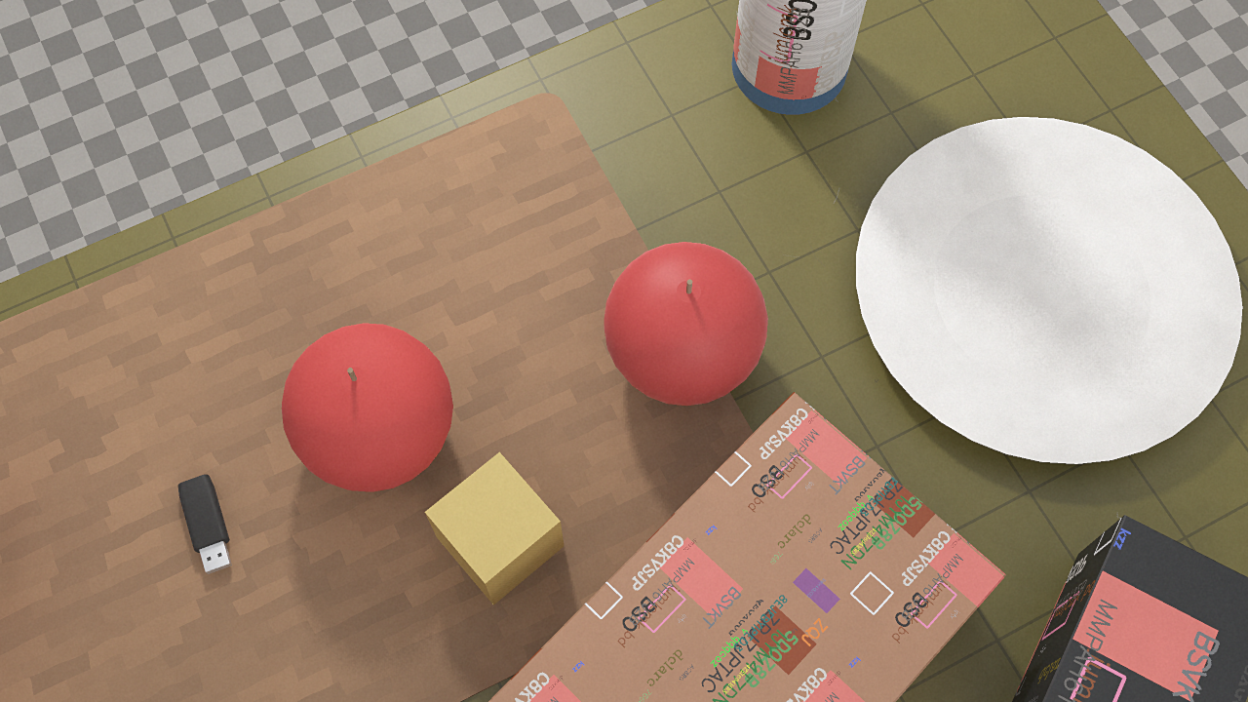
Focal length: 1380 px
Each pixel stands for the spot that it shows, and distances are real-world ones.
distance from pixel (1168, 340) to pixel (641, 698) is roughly 0.329 meters
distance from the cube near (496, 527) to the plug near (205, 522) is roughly 0.148 meters
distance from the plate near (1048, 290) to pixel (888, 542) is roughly 0.188 meters
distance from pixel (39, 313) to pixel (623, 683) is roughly 0.365 meters
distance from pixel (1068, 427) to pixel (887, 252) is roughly 0.126 meters
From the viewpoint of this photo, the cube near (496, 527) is 0.624 meters away.
